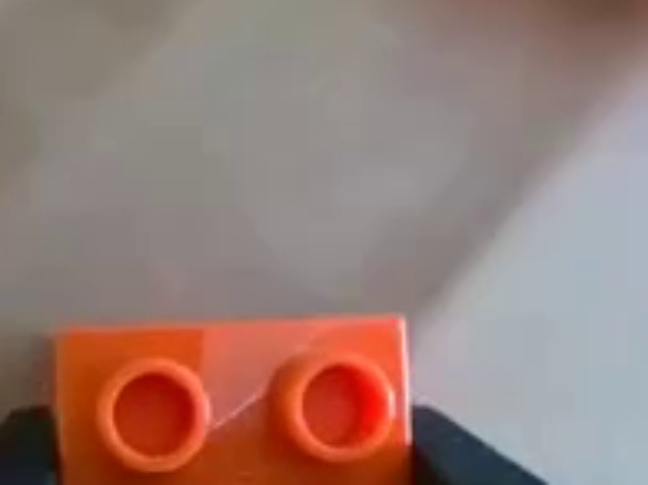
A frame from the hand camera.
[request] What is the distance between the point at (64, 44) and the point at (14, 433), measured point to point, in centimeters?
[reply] around 4.1cm
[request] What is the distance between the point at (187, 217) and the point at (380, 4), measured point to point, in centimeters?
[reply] around 3.2cm
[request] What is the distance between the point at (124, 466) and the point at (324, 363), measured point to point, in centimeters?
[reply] around 1.9cm
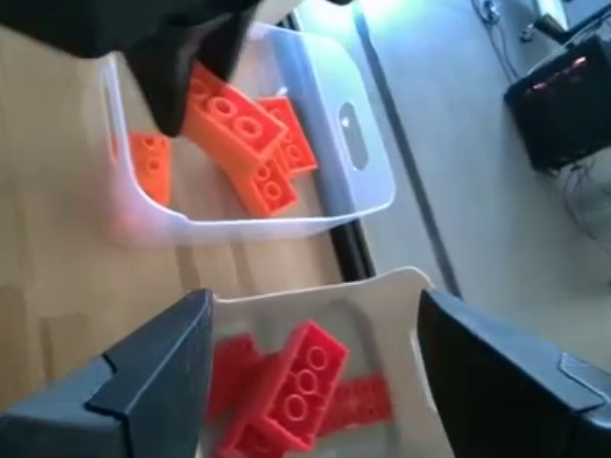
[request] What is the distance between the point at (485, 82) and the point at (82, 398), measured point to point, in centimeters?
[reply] around 297.4cm
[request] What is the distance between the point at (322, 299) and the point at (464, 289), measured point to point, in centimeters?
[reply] around 175.2cm
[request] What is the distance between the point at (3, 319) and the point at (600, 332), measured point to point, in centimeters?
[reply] around 278.2cm
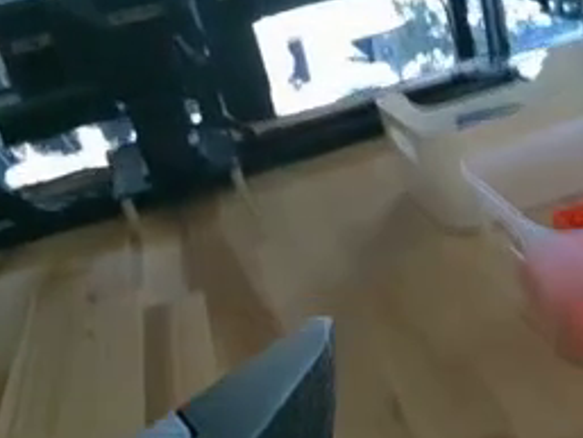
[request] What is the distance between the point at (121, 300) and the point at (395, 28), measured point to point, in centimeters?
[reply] around 324.7cm
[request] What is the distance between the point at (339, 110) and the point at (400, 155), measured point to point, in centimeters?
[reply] around 29.3cm
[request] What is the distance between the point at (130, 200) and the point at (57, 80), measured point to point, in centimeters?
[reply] around 20.2cm
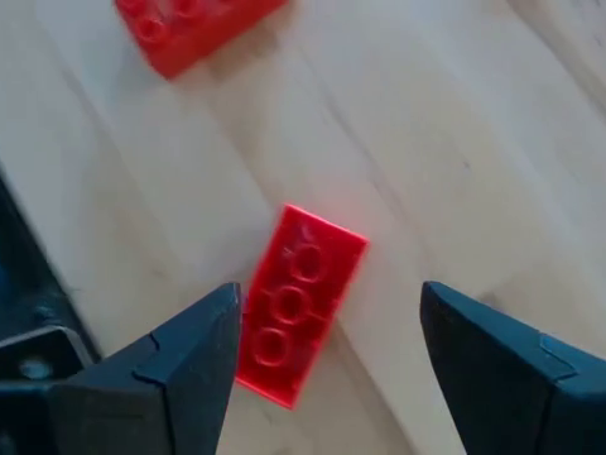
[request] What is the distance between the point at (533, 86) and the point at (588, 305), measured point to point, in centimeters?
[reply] around 8.4cm
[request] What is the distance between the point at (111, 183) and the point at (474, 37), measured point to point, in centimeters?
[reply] around 15.8cm
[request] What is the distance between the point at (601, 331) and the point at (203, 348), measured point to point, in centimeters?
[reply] around 14.8cm
